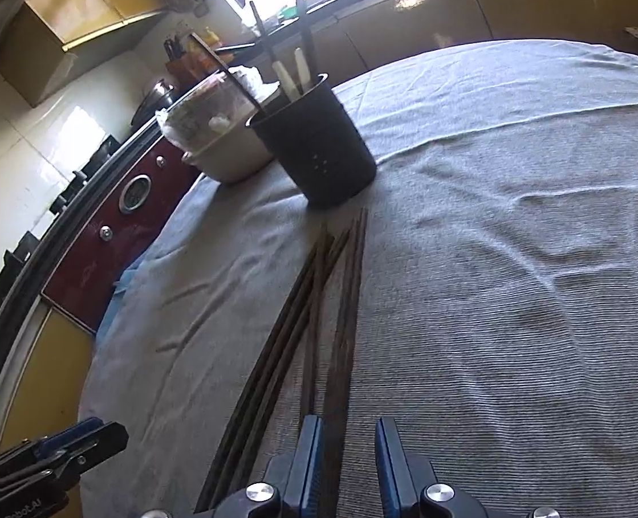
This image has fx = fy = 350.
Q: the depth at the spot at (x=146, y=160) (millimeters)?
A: 716 millimeters
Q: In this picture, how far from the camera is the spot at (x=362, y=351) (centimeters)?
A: 19 centimeters
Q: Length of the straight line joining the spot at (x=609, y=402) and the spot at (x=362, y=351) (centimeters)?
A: 13 centimeters
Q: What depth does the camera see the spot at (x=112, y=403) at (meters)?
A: 0.33 meters
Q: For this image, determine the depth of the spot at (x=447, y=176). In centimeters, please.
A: 26 centimeters
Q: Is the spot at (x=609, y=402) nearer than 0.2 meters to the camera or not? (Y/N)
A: Y
